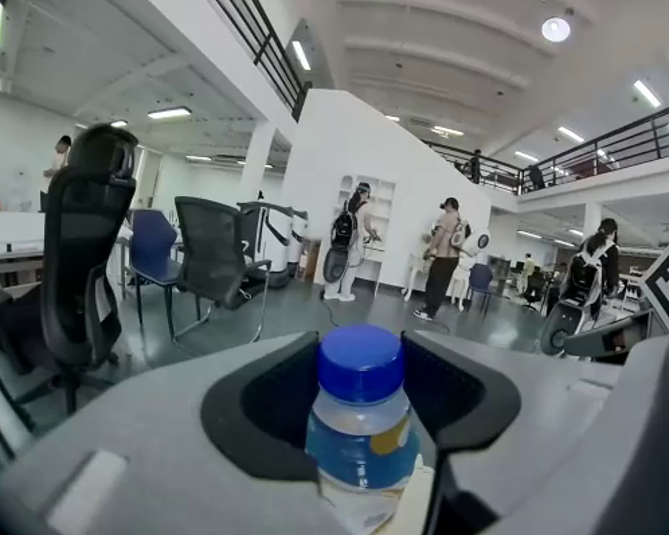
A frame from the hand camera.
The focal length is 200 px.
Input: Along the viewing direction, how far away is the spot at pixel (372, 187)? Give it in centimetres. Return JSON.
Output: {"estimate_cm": 334.5}
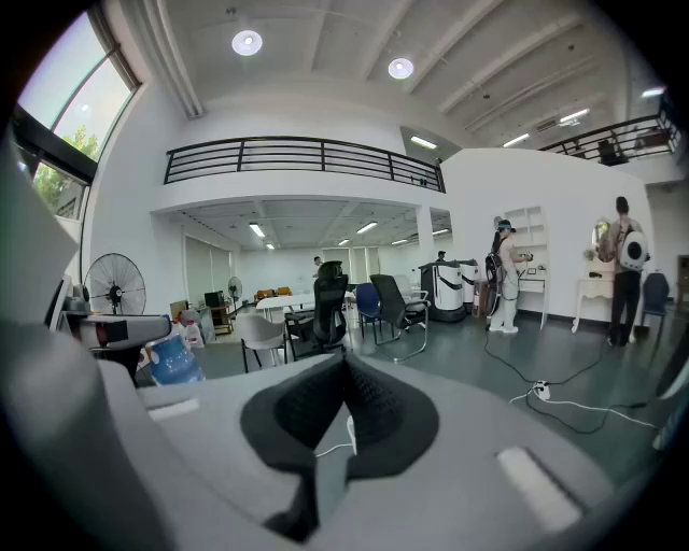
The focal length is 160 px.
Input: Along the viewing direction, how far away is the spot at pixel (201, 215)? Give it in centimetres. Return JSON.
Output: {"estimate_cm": 299.1}
